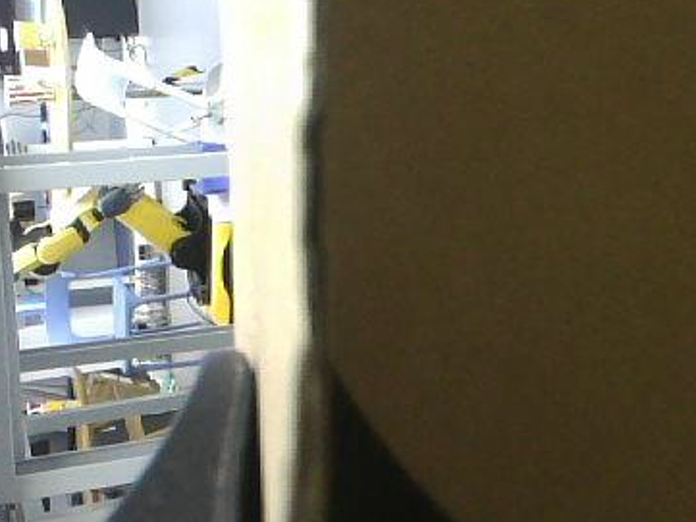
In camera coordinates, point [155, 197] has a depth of 13.5 feet.
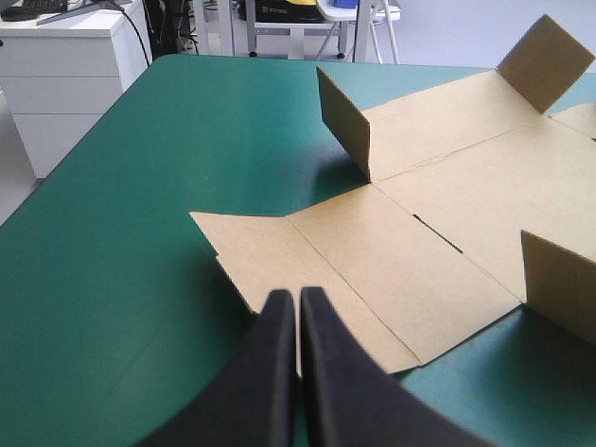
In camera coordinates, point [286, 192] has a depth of 1.5 feet.
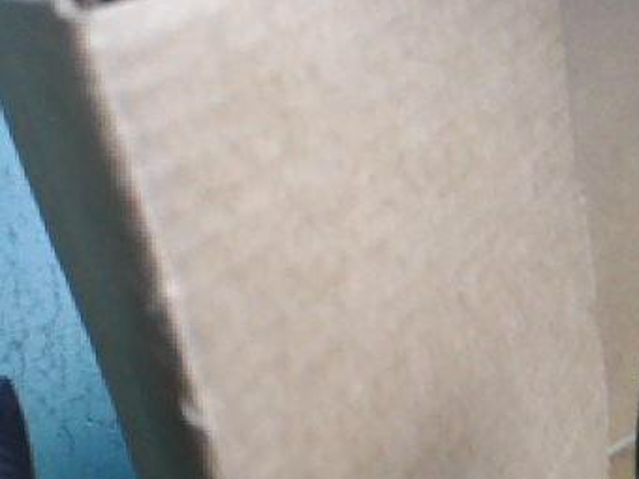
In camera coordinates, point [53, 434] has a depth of 1.3 feet.
